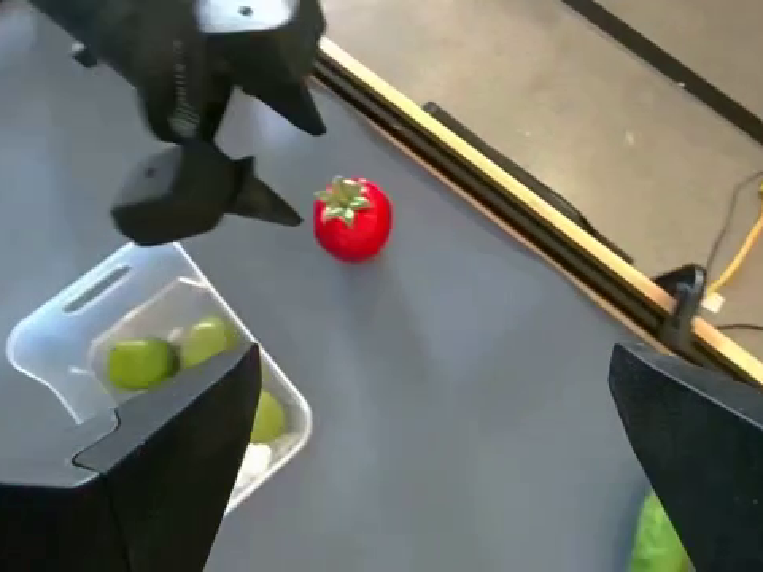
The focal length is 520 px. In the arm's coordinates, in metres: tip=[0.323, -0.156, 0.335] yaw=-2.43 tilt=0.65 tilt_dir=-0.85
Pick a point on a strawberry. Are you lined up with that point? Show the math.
Strawberry: at (352, 220)
Spot straight below the gripper: (413, 424)
Offset right in the image ≈ -0.051 m
Offset up in the image ≈ 0.157 m
Image right, in the arm's axes = (cos(yaw), sin(yaw)) = (cos(-2.43), sin(-2.43)) = (-0.757, -0.653)
Image up, in the arm's axes = (-sin(yaw), cos(yaw)) = (0.653, -0.757)
Move = offset right * image right + offset up * image up = -0.051 * (-0.757, -0.653) + 0.157 * (0.653, -0.757) = (0.141, -0.086) m
Target = tip + move = (0.323, -0.156) + (0.141, -0.086) = (0.464, -0.242) m
Distance to move = sqrt(0.141^2 + (-0.086)^2) = 0.165 m
Lined up (within 0.02 m)? 0.165 >= 0.02, so no
